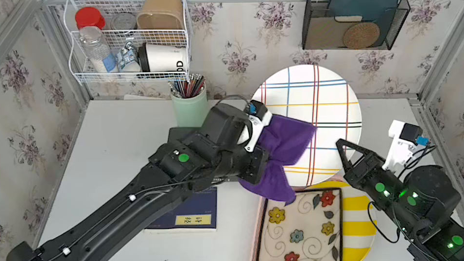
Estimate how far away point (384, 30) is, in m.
0.98
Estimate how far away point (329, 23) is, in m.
0.95
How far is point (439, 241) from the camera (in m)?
0.53
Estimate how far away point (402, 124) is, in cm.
61.3
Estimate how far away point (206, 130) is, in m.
0.56
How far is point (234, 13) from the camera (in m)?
1.04
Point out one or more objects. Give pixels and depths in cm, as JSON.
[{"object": "white cylindrical mug", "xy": [153, 58], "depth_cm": 96.0}, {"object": "round cork coaster", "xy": [359, 35], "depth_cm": 98.8}, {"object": "red lidded jar", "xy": [85, 17], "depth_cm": 93.7}, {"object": "navy blue book", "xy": [197, 211], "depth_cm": 95.2}, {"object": "teal plate in holder", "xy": [372, 4], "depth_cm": 93.9}, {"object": "clear plastic bottle", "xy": [94, 51], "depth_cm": 93.5}]
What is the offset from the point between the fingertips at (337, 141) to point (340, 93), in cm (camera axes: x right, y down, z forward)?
0.8, -9.4, 1.3
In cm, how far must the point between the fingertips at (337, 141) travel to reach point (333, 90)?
10.1
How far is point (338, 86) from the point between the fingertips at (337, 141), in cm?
10.9
